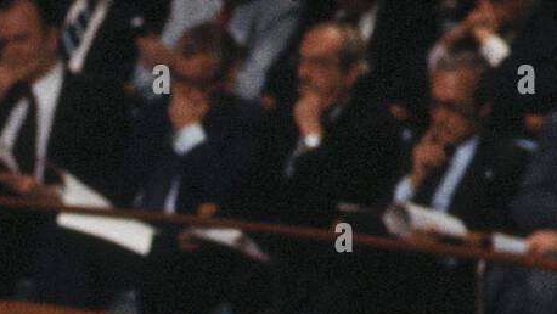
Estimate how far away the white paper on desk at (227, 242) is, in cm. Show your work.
Opposite edges: (181, 236), (269, 259)
Actual size ≈ 29.3 cm
Size in the image = √((269 - 181)² + (259 - 236)²) = 91 px
Focal length ≈ 5060 px
Distance = focal length · actual size / size in the image = 5060 · 29.3 / 91 = 1629.2 cm
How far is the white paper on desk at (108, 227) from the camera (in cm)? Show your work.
Opposite edges: (59, 192), (150, 251)
Actual size ≈ 36.2 cm
Size in the image = √((150 - 59)² + (251 - 192)²) = 108 px
Distance = focal length · actual size / size in the image = 5060 · 36.2 / 108 = 1696.0 cm
